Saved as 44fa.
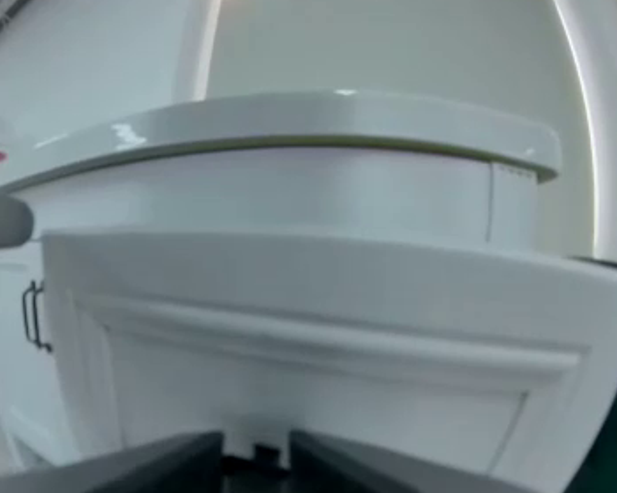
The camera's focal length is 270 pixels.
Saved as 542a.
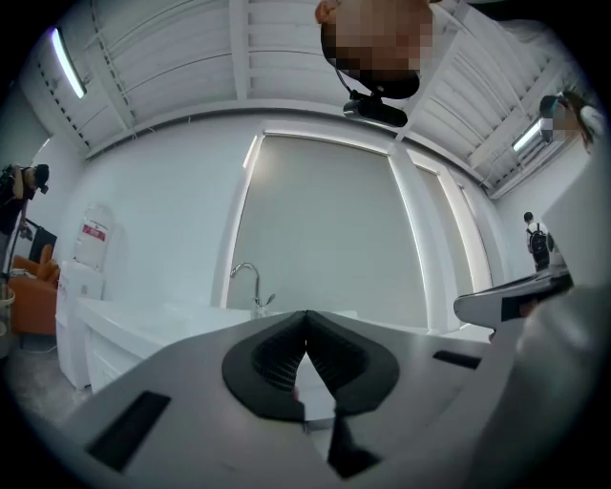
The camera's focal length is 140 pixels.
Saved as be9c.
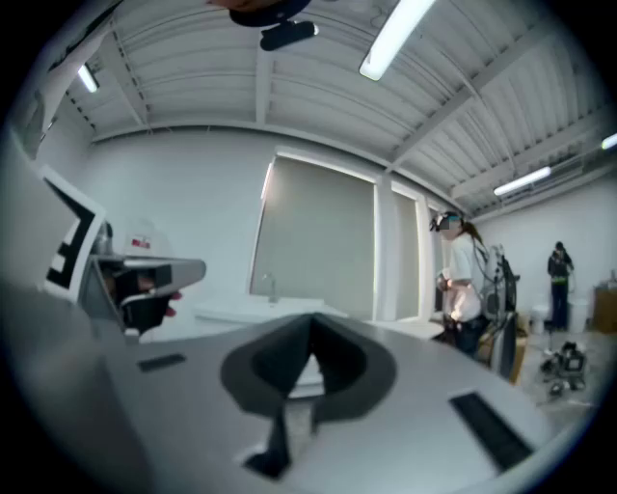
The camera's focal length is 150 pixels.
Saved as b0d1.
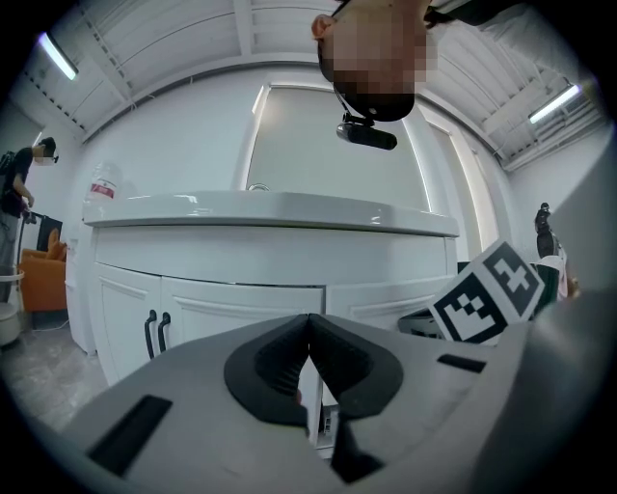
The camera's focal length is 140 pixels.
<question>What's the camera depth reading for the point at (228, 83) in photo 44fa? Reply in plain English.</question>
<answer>Estimated at 95.8 cm.</answer>
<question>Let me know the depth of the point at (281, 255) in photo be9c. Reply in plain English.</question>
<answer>Estimated at 154.0 cm.</answer>
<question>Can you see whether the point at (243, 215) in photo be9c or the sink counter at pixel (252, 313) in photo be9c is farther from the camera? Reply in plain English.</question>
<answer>Farther: the point at (243, 215) in photo be9c</answer>
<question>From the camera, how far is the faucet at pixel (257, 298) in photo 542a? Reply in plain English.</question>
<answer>Its depth is about 60.8 cm.</answer>
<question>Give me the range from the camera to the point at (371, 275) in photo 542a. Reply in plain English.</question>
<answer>About 96.0 cm from the camera.</answer>
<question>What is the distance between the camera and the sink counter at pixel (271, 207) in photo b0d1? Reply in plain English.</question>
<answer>I'd estimate 20.5 cm.</answer>
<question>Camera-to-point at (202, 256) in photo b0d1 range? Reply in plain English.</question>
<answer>About 20.4 cm from the camera.</answer>
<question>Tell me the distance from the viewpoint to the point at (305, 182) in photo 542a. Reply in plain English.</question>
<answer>117.1 cm or so.</answer>
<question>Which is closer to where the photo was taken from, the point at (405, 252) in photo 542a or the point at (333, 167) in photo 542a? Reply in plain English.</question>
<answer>That would be the point at (405, 252) in photo 542a.</answer>
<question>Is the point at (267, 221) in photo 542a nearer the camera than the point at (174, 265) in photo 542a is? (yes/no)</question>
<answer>No</answer>
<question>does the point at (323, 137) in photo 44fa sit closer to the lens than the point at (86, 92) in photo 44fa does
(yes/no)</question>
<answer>Yes</answer>
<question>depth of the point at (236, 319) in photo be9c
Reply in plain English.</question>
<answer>It's roughly 73.0 cm from the lens.</answer>
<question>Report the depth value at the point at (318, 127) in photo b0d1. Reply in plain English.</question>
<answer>It's about 102.2 cm away.</answer>
